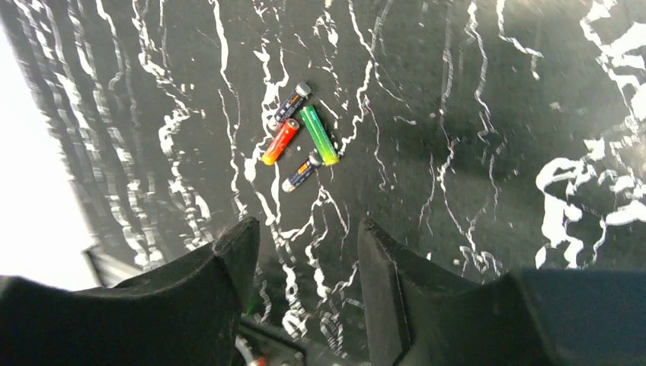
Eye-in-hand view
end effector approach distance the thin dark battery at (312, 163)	8.3 cm
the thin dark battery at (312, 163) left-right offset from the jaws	right 0.1 cm
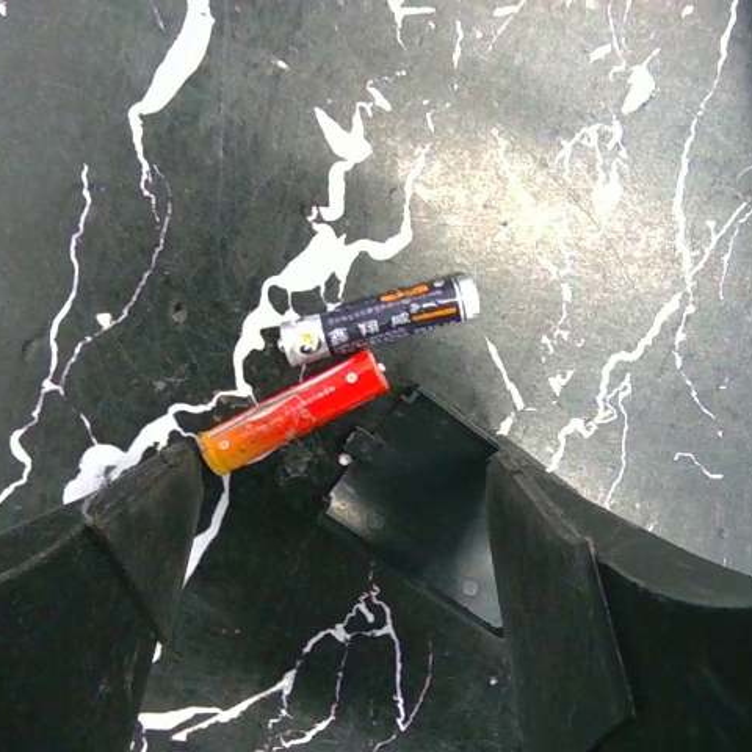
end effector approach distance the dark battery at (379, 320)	1.8 cm
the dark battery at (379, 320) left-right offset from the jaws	right 0.9 cm
